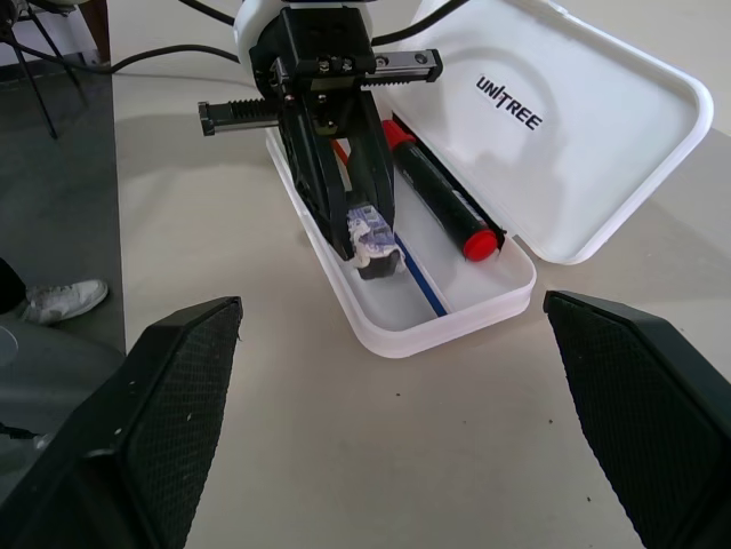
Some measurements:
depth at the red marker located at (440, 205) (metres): 0.240
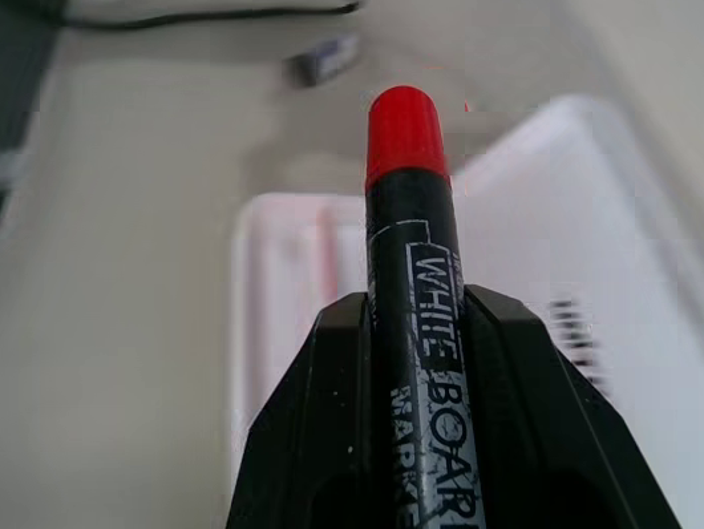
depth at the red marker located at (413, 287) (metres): 0.084
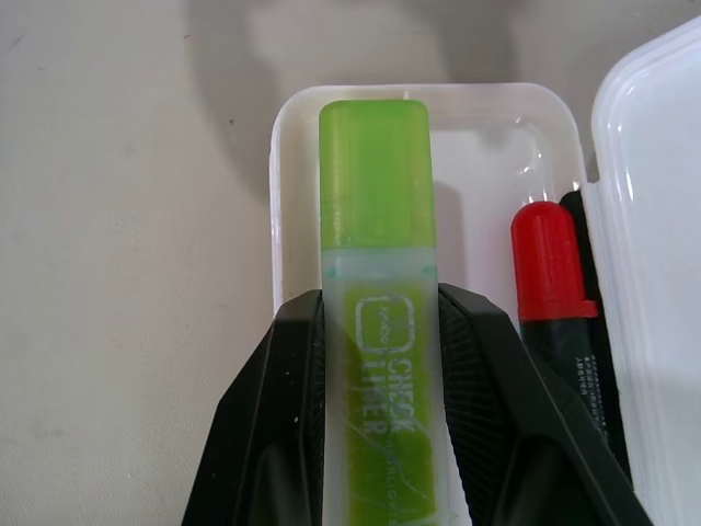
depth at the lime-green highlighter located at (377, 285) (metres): 0.089
